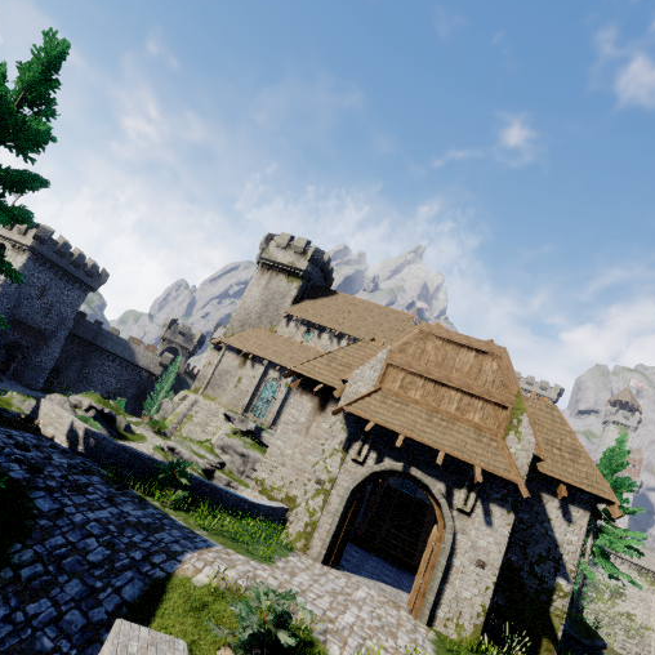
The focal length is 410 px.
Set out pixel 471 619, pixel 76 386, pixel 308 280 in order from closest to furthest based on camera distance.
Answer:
pixel 471 619
pixel 308 280
pixel 76 386

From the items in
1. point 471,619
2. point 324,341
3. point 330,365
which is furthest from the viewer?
point 324,341

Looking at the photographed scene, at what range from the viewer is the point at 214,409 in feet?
125

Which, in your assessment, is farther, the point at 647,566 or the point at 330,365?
the point at 647,566

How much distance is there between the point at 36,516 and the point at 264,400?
30.4m

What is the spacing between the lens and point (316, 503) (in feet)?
46.3

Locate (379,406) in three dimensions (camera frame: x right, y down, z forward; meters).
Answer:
(1.80, 2.80, 14.61)

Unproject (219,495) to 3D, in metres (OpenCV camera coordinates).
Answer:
(-3.67, 5.73, 13.82)

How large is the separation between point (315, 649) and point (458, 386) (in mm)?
9397

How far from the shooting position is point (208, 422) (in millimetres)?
37415

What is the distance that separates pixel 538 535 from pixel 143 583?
13695 millimetres

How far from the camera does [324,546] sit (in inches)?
527

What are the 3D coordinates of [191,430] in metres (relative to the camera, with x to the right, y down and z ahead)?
(-12.51, 9.45, 37.10)

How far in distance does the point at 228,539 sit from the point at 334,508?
4110 mm

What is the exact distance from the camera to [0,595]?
618 centimetres

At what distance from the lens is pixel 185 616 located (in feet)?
24.0

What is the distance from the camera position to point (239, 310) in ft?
150

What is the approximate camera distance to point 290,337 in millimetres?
43058

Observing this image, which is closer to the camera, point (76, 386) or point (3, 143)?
point (3, 143)

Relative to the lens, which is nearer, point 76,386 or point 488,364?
point 488,364

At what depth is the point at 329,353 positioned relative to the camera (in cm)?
1984

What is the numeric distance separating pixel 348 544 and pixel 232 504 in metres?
7.82

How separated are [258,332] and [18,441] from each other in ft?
106
